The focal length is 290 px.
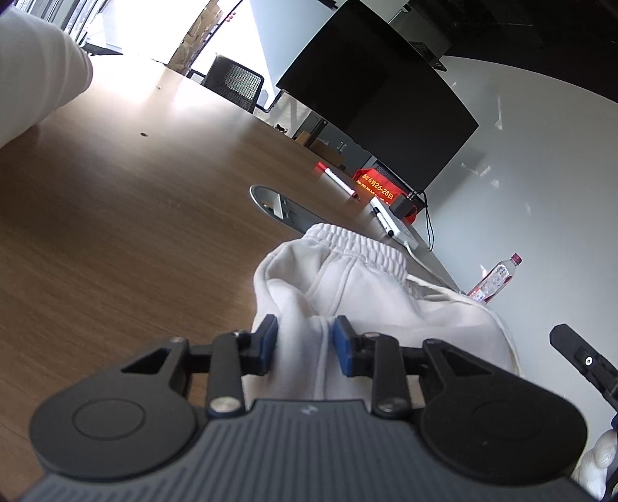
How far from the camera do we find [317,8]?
1.325 m

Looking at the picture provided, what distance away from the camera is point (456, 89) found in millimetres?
2736

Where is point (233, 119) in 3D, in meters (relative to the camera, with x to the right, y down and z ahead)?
(-0.191, -0.334, 0.642)

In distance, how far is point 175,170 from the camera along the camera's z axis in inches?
11.37

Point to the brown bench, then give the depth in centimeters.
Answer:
[115,231], 17.3 centimeters

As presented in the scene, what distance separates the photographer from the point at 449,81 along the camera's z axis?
289.6cm

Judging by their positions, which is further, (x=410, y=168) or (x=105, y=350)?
(x=410, y=168)

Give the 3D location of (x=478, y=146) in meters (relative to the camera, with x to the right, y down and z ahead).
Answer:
(1.608, -1.014, 2.244)

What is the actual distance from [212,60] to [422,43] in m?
1.394

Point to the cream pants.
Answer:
(347, 285)

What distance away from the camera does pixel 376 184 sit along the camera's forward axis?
49.62 inches

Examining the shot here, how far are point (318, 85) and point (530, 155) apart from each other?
5.797 feet

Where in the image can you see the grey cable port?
[278, 206]

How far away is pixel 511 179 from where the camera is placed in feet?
6.019

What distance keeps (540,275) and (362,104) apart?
5.320 feet

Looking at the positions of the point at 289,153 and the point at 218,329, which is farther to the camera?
the point at 289,153

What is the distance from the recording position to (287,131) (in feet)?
6.318

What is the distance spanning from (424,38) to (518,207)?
307.4 centimetres

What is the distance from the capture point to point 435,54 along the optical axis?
3.189 metres
